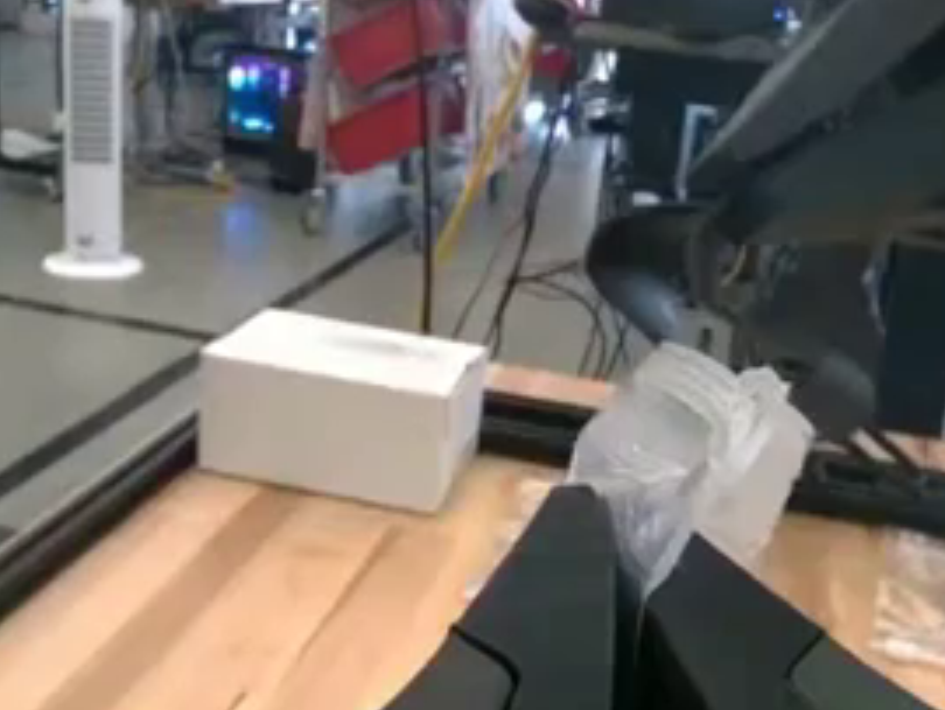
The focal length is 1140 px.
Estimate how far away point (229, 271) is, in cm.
356.3
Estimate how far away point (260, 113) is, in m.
4.267
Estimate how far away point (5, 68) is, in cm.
441.1
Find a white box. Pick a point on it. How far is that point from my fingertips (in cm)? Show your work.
Where the fingertips would meet: at (607, 551), depth ≈ 11.0 cm
White box: at (341, 400), depth ≈ 67.7 cm
Ahead = object depth - fingertip depth = 67.7 - 11.0 = 56.7 cm
Right of the fingertips ≈ -10.6 cm
Down from the fingertips ≈ 0.9 cm
Straight-line distance = sqrt(ahead^2 + right^2 + down^2) = sqrt(56.7^2 + (-10.6)^2 + 0.9^2) = 57.7 cm
